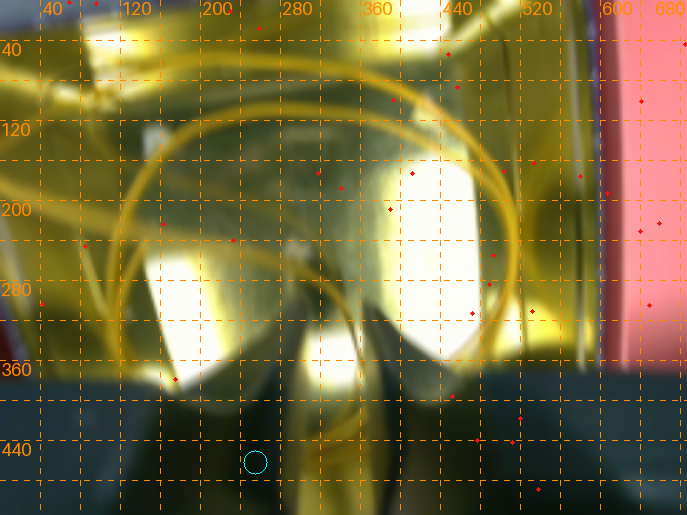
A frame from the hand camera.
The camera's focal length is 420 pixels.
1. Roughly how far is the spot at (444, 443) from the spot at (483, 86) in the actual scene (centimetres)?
14.5 cm.
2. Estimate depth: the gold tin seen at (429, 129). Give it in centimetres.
16.2 cm.
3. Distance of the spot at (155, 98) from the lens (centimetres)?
14.8 cm.
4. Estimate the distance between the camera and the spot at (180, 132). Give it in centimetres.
15.2 cm.
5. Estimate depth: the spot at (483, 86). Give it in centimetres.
15.8 cm.
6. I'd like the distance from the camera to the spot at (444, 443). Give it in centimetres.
4.8 cm.
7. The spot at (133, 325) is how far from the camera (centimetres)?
16.5 cm.
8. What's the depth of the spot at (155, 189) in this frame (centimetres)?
15.6 cm.
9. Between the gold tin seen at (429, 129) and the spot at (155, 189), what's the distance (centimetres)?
10.6 cm.
